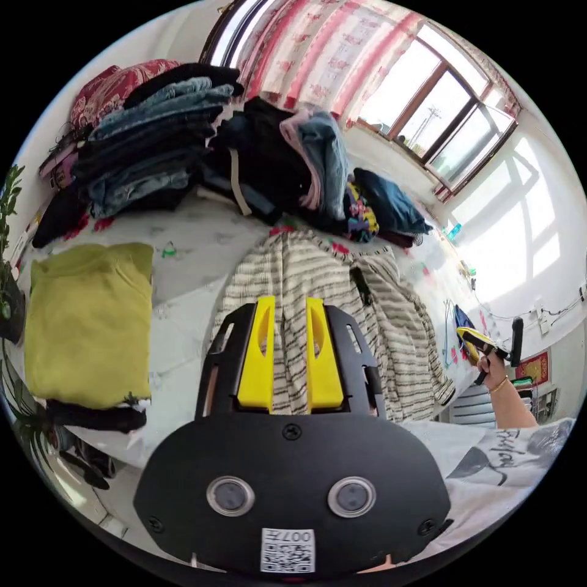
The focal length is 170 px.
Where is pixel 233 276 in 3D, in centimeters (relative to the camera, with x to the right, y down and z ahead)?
(-14.3, -5.0, 38.0)

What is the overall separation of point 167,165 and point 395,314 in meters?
0.768

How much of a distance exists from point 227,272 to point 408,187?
7.436ft

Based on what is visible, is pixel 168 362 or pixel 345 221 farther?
pixel 345 221

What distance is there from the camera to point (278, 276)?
40.0cm

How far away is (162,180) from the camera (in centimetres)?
30.3

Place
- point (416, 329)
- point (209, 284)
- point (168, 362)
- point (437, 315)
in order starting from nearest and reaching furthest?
point (168, 362)
point (209, 284)
point (416, 329)
point (437, 315)

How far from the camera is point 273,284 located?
0.393m

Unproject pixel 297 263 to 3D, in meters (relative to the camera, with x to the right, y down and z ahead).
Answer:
(0.006, -0.089, 0.442)

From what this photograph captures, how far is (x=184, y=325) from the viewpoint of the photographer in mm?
297

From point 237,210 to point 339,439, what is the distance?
589 millimetres

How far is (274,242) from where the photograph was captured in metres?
0.454

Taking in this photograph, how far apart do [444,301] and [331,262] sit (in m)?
0.744

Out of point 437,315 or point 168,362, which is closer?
point 168,362

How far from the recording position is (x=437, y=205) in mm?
1558

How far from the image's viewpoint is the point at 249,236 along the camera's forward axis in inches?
17.96

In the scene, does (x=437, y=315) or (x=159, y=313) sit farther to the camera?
(x=437, y=315)

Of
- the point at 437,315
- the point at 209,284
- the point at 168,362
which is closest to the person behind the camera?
the point at 168,362

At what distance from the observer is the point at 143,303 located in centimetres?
20.0

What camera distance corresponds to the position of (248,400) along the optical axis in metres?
0.060

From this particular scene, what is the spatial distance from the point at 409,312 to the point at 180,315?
2.094ft

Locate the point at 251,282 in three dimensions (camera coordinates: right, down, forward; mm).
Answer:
(-100, -36, 389)

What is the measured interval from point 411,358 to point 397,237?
0.560 metres
